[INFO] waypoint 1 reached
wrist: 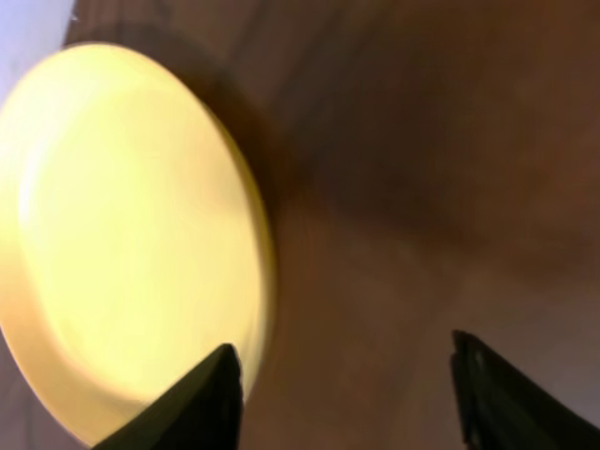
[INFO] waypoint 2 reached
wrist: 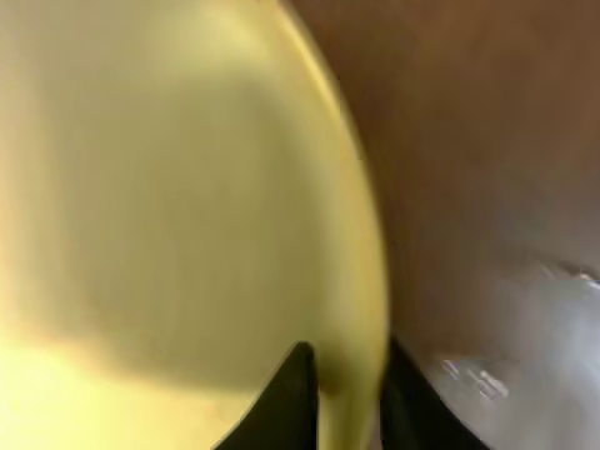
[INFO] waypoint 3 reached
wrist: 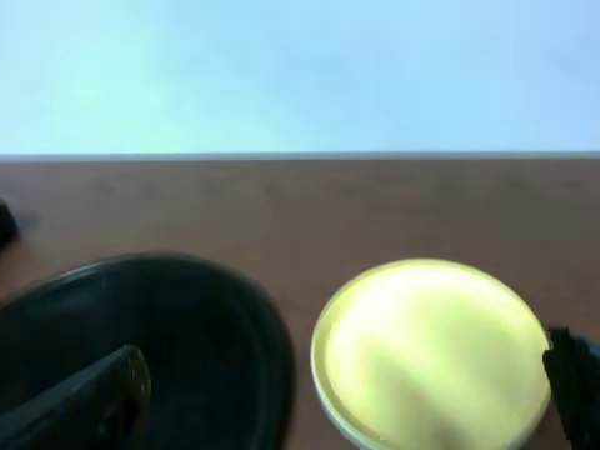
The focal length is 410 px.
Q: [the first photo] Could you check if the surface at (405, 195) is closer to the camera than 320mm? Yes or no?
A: Yes.
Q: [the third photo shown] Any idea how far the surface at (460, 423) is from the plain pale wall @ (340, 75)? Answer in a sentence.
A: Measured point to point, the surface at (460, 423) and the plain pale wall @ (340, 75) are 454mm apart.
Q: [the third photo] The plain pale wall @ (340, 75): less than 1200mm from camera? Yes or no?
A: Yes.
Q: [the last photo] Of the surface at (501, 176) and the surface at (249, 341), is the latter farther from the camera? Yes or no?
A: No.
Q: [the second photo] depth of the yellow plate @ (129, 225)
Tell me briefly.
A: The yellow plate @ (129, 225) sits 100mm from the camera.
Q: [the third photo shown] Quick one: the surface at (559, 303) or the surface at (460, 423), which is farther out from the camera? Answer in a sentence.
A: Comparing how far the surface at (460, 423) and the surface at (559, 303) are from the camera, the farther is the surface at (559, 303).
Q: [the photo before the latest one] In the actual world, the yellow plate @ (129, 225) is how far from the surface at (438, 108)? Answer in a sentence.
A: The distance separating the yellow plate @ (129, 225) and the surface at (438, 108) is roughly 75mm.
